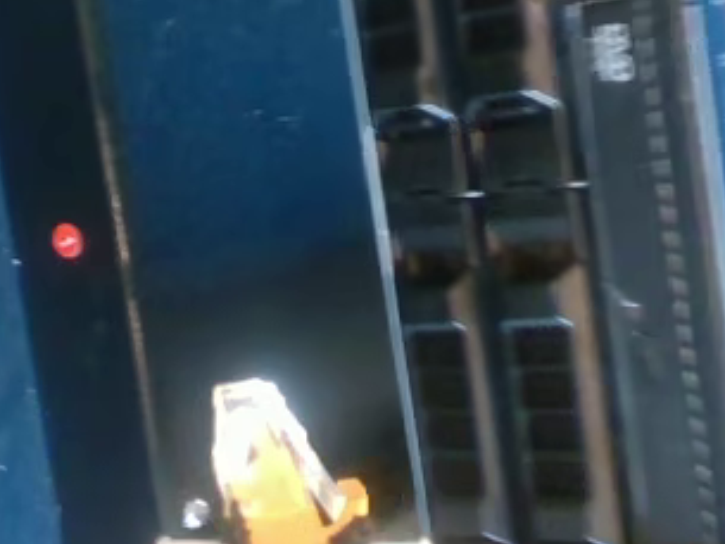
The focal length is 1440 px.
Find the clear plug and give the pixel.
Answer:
(255, 431)

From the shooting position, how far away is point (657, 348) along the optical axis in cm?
34.6

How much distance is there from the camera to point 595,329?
35.3 centimetres

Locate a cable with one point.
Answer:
(272, 528)

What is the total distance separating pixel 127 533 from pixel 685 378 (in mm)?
189

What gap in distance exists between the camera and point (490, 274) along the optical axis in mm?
364

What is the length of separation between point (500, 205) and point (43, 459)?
18.2cm

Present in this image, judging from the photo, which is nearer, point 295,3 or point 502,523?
point 502,523

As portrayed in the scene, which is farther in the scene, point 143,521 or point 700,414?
point 143,521

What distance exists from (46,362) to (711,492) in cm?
21.1

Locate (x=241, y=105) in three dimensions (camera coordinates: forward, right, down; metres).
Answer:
(0.562, -0.047, -0.065)

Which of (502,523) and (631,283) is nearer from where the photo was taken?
(631,283)

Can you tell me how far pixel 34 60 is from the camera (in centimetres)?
43.4

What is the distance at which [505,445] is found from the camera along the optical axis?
0.368 metres

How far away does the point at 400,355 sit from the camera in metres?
0.380

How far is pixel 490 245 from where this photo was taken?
1.193 feet

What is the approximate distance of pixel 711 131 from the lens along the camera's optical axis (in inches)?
13.42

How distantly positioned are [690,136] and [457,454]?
0.333ft

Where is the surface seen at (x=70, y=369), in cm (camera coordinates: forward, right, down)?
(44.7, -9.1, 3.0)
